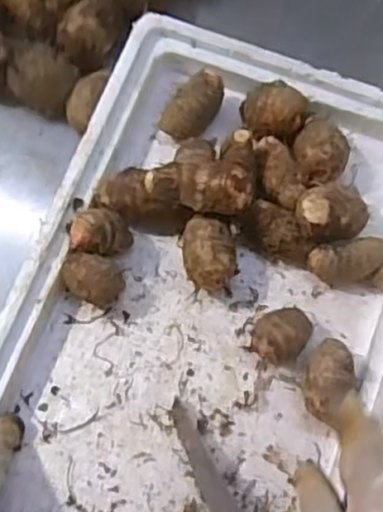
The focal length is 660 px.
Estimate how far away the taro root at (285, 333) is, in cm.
51.0
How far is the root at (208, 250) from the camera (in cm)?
52.3
